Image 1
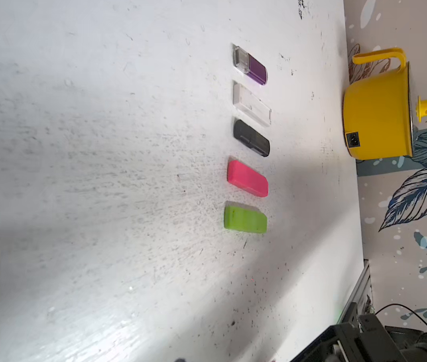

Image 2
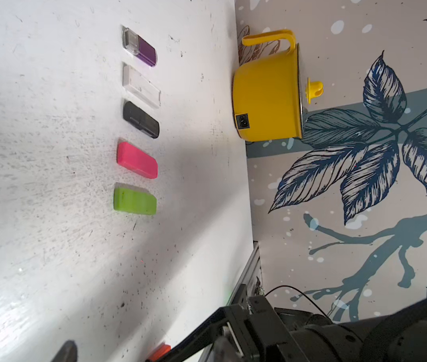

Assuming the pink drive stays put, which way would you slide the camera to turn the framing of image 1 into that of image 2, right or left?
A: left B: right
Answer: B
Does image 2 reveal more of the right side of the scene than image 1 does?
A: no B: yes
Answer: B
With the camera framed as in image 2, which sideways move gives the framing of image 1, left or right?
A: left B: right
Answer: A
